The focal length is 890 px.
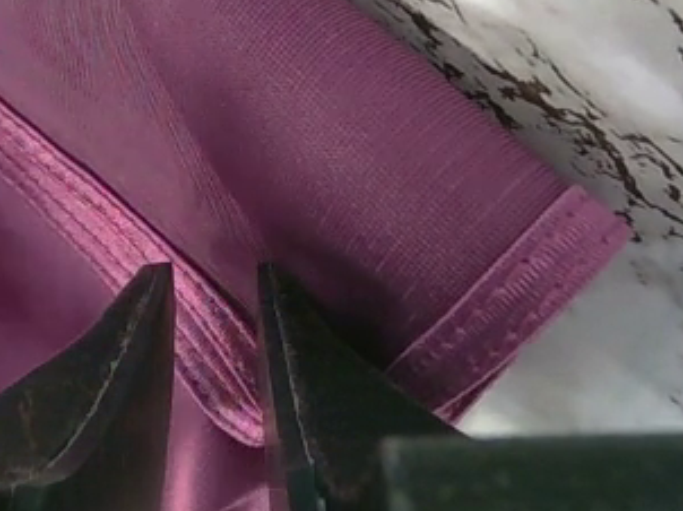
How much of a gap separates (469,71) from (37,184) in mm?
97

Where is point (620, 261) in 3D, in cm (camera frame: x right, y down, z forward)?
(3.3, 0.0, 11.1)

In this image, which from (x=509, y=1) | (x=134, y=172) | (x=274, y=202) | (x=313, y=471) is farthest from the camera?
(x=134, y=172)

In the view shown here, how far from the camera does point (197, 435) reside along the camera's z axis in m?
0.18

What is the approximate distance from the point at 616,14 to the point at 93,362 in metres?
0.07

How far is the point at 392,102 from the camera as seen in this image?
0.355 feet

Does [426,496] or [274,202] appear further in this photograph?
[274,202]

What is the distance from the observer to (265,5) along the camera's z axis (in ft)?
0.36

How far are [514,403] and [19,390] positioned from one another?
7.6cm

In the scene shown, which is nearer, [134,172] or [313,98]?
[313,98]

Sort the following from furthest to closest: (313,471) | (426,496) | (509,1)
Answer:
(509,1), (313,471), (426,496)

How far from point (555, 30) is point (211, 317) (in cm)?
8.5

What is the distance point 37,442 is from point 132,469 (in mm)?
35

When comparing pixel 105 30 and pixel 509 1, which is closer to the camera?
pixel 509 1

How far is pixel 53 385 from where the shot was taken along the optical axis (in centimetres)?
9.4

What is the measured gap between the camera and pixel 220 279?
152mm

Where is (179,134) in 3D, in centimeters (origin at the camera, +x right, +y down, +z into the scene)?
(-2.5, -1.8, 13.3)

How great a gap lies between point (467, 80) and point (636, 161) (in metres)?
0.02

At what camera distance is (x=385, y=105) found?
10.8cm

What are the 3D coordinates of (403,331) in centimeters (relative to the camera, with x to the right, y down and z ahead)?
(0.8, 0.9, 11.6)

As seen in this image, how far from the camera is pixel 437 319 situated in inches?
4.40

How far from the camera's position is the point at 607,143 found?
10.1 centimetres

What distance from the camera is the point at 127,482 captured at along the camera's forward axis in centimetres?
10.7
